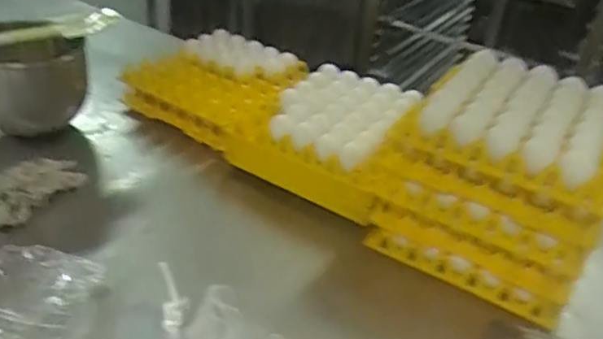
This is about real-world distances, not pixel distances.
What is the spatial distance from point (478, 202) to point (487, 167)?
2.19 inches

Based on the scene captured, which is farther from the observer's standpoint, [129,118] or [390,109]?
[129,118]

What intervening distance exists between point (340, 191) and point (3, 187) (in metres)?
0.542

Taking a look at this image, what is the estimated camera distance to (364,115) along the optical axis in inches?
40.39

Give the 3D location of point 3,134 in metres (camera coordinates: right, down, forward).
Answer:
(-0.573, -0.068, 1.094)

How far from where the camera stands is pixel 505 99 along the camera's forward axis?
30.89 inches

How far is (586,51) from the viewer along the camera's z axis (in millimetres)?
1183

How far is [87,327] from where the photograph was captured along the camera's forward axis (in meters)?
0.695

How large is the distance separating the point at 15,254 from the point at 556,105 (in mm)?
776

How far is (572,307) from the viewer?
32.24 inches

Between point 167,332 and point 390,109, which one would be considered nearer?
point 167,332

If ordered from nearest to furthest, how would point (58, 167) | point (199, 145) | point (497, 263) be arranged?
1. point (497, 263)
2. point (58, 167)
3. point (199, 145)

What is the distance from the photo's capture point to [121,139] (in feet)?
3.649

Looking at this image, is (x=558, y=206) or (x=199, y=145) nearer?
(x=558, y=206)

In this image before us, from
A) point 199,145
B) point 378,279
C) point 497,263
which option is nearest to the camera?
point 497,263

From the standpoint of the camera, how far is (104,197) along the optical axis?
97.6cm

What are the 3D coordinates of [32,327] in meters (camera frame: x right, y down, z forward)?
(-0.323, 0.190, 0.686)

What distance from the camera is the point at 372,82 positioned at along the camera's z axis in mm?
1096

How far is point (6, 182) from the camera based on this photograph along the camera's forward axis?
0.911m

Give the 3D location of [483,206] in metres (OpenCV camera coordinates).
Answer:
(0.246, 0.050, 0.748)

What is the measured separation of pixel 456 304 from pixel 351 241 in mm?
204

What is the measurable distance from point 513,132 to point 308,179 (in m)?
0.361

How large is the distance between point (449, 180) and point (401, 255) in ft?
0.475
